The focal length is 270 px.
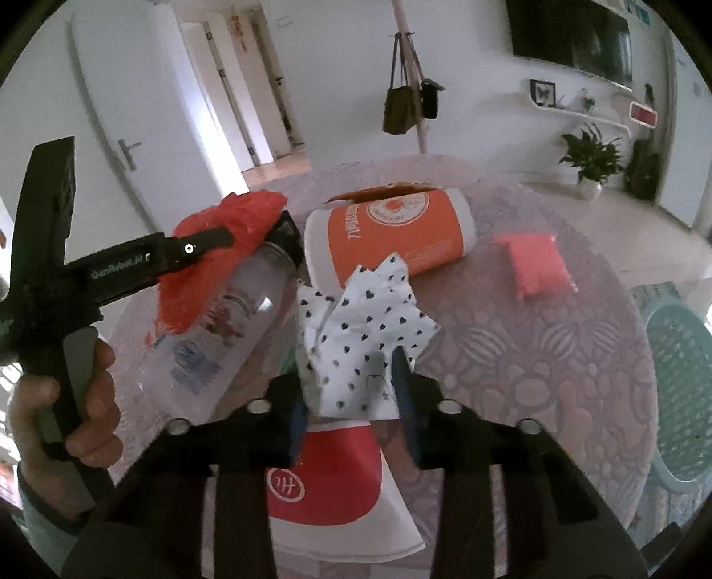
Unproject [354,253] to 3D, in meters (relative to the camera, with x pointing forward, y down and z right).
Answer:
(0.176, -0.023, -0.001)

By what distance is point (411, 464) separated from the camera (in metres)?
0.119

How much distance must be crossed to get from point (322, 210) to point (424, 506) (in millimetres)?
209

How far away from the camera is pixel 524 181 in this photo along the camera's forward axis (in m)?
1.531

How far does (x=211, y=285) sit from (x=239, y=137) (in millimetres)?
3218

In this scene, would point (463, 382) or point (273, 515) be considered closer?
point (273, 515)

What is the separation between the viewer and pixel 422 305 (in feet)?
0.612

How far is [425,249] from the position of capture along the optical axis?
0.573 ft

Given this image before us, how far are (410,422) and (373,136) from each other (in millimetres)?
1699

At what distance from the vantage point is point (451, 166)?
307mm

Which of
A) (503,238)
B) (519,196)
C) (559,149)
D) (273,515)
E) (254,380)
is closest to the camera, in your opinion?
(273,515)

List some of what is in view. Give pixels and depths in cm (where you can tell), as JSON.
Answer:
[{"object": "coat stand", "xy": [422, 140], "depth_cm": 129.4}, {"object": "teal laundry-style basket", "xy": [681, 369]}, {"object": "pink packet", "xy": [534, 267], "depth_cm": 16.1}, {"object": "potted plant", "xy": [587, 161]}, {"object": "clear plastic bottle", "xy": [222, 329]}, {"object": "table", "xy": [534, 379], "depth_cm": 13.0}]

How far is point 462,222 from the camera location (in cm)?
17.0

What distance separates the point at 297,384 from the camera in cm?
9.3

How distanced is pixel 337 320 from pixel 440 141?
1.705 m

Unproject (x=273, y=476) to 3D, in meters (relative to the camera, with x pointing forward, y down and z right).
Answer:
(0.093, 0.079, -0.035)

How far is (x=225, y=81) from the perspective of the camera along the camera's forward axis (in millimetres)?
2063

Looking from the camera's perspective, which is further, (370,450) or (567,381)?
(567,381)
